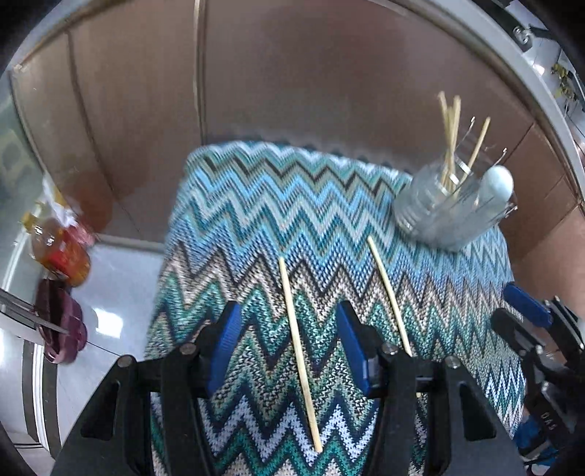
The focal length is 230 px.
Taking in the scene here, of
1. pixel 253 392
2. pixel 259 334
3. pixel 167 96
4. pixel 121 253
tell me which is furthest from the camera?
pixel 121 253

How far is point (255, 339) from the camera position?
184 mm

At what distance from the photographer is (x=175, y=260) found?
0.192 m

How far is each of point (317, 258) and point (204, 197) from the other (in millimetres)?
144

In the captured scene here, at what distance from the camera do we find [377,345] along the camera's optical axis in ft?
0.259

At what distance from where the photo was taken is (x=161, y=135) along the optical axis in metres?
0.307

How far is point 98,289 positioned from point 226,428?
77.8cm

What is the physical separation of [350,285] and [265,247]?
9.8cm

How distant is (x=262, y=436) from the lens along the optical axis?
13.9 centimetres

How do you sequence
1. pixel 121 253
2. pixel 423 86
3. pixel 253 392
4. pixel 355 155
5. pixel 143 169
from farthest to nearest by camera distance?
1. pixel 121 253
2. pixel 143 169
3. pixel 355 155
4. pixel 423 86
5. pixel 253 392

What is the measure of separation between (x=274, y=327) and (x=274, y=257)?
0.230ft

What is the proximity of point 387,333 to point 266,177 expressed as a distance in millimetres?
238

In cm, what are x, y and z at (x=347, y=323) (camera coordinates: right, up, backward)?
(2.7, -3.6, -9.8)

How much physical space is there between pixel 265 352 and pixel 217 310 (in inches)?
2.26

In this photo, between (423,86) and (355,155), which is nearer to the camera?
(423,86)

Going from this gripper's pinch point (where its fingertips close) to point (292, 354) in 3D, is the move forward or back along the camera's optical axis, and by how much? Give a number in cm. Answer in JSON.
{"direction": "forward", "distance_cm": 5.2}

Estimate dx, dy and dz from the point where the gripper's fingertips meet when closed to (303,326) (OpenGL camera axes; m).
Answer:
(0.013, -0.038, -0.068)

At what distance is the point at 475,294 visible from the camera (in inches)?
9.84

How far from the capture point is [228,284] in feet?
0.667

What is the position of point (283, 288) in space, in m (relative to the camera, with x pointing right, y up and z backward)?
(-0.006, -0.040, -0.212)

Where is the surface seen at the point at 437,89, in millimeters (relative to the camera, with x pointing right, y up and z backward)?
(211, 223, -208)

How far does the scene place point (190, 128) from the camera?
0.991 feet

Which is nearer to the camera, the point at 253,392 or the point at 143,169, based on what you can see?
the point at 253,392

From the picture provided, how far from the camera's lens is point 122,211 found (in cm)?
48.9

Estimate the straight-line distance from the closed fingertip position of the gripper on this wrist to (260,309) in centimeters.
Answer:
7.7

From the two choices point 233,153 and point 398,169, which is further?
point 398,169

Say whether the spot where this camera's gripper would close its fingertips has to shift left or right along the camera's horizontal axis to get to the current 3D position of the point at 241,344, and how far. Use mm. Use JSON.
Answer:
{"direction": "left", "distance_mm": 41}
